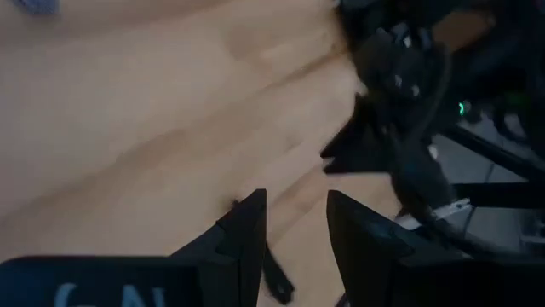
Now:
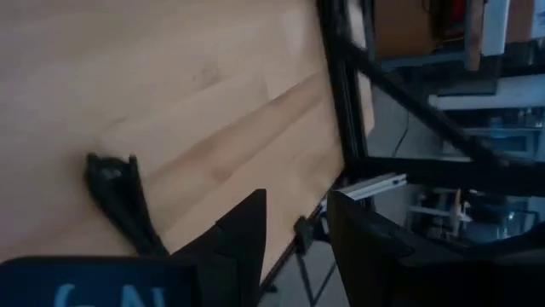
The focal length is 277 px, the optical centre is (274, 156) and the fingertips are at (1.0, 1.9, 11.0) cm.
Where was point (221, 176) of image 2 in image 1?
[306, 209]
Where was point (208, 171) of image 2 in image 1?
[298, 206]
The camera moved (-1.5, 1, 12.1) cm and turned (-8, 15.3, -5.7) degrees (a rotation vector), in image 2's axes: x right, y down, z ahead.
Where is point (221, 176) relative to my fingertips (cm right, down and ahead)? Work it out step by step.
Match in image 1: (306, 209)
Lens distortion: small
Corrected for the turn = (306, 209) rotated by (8, -15.3, 5.7) degrees = (228, 169)
Disparity in x = 228 - 221 = 7 px, too small to triangulate
Depth ≈ 28.9 cm
Right of the camera = (x - centre x) × depth / focal length = (221 - 274) × 28.9 / 277 = -5.5 cm
Down from the camera = (y - centre y) × depth / focal length = (176 - 156) × 28.9 / 277 = 2.1 cm
From the fingertips = (right, down, depth) - fingertips = (-5.5, 2.1, 28.9) - (1.0, 1.9, 11.0) = (-6.5, 0.2, 17.9) cm
Between the fingers? no
